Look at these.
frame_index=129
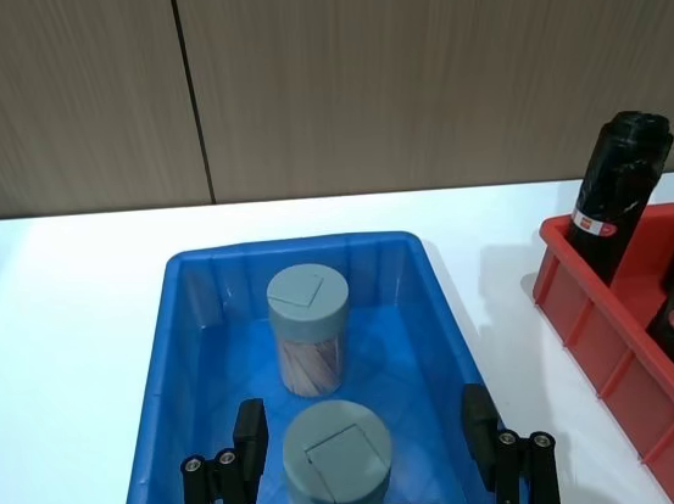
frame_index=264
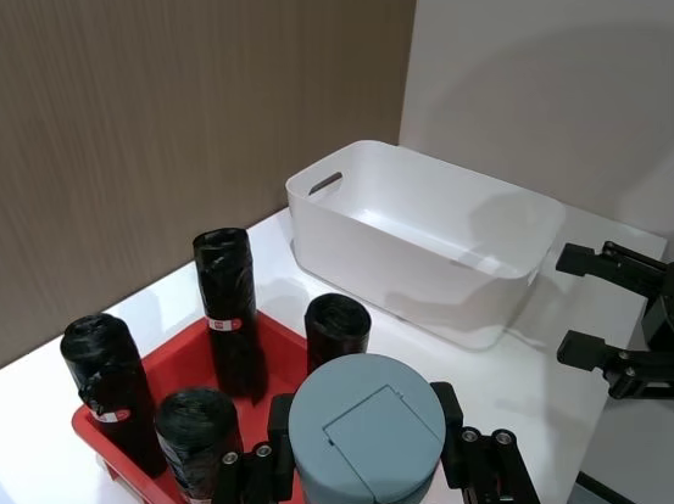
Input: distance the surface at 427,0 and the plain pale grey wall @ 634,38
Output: About 322 millimetres, straight-line.
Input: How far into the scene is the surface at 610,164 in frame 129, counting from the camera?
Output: Roughly 295 millimetres.
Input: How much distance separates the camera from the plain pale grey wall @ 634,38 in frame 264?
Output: I'd estimate 635 millimetres.
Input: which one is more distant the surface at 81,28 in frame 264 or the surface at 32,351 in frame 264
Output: The surface at 32,351 in frame 264 sits farther back.
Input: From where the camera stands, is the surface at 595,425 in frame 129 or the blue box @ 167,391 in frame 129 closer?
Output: The blue box @ 167,391 in frame 129 is closest.
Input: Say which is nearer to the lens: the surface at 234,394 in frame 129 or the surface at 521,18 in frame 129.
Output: The nearer one is the surface at 234,394 in frame 129.
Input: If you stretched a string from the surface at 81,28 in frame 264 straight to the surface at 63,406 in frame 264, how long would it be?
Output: Roughly 344 millimetres.
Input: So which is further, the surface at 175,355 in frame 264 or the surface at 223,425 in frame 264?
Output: Probably the surface at 175,355 in frame 264.
